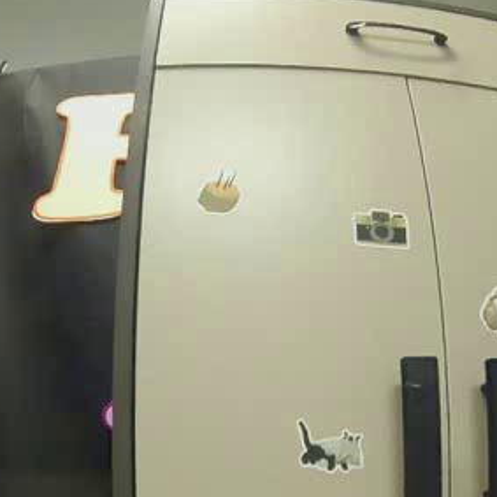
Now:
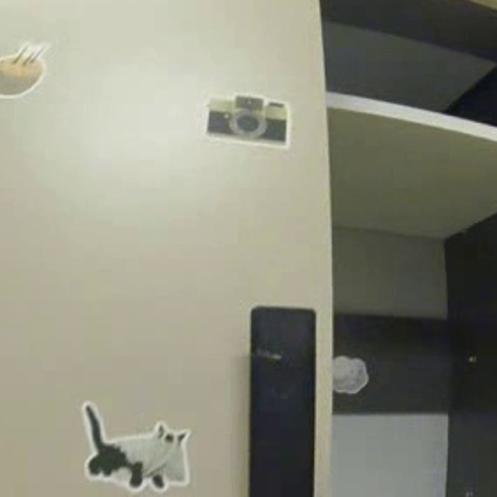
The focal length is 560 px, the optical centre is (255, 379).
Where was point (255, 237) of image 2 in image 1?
[395, 310]
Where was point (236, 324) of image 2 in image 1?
[390, 368]
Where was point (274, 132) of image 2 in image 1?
[399, 237]
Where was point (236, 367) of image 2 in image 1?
[392, 393]
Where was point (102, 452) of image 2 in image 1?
[310, 449]
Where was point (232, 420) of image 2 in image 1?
[389, 427]
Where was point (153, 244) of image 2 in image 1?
[333, 318]
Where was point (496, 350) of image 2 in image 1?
out of view
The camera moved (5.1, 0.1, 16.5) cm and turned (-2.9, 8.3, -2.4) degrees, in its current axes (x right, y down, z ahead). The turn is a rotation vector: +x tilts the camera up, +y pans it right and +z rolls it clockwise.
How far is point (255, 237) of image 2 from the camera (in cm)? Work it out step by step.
In image 1: (395, 310)
Lens distortion: too large to triangulate
Depth by eye ≈ 27.8 cm
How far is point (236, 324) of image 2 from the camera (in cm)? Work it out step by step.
In image 1: (390, 368)
Lens distortion: too large to triangulate
Depth by eye ≈ 27.4 cm
